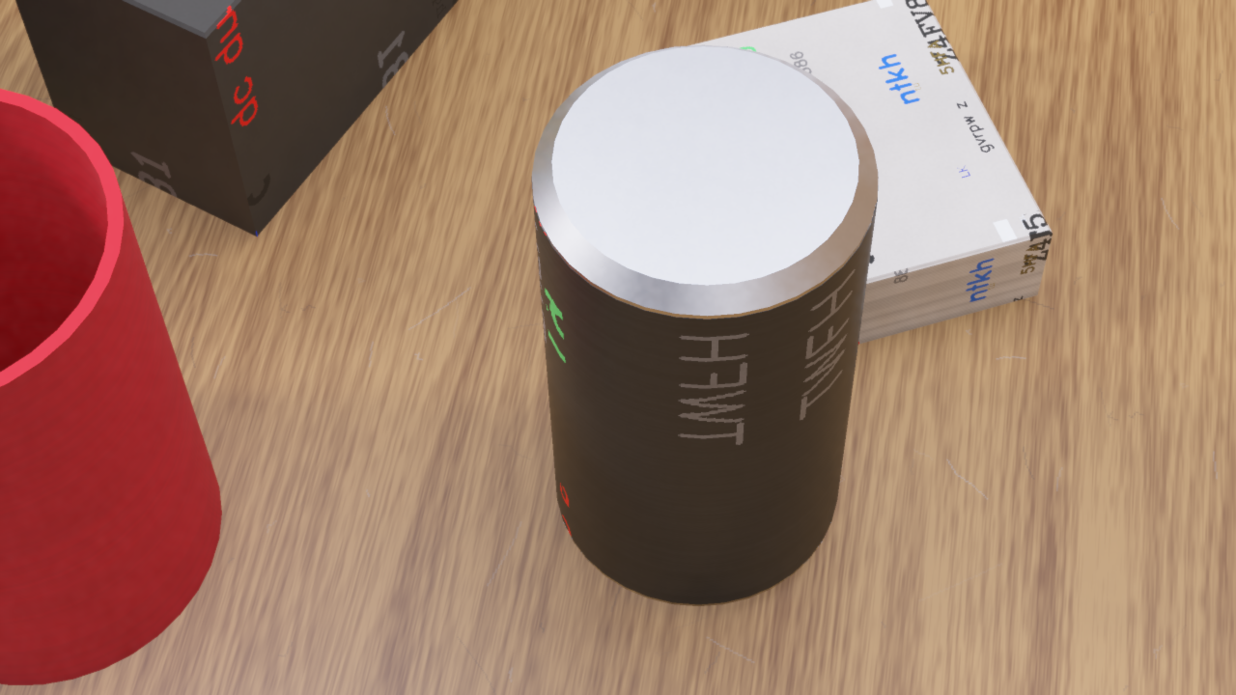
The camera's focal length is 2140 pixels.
Prompt: Distance between pixel (969,616) and the can at pixel (701,315) please
Response: approx. 0.134 metres

Prompt: Distance of the can at pixel (701,315) from the lens?
Response: approx. 0.390 metres

Prompt: Pixel (256,323) to pixel (85,447), how far?
Response: approx. 0.117 metres

Prompt: Is the gap between the camera and pixel (765,304) smaller than 0.2 metres?
Response: no

Prompt: Range to pixel (1065,271)?
Response: approx. 0.539 metres

Prompt: Which one is deeper in the image, pixel (256,323) or pixel (837,334)?
Response: pixel (256,323)

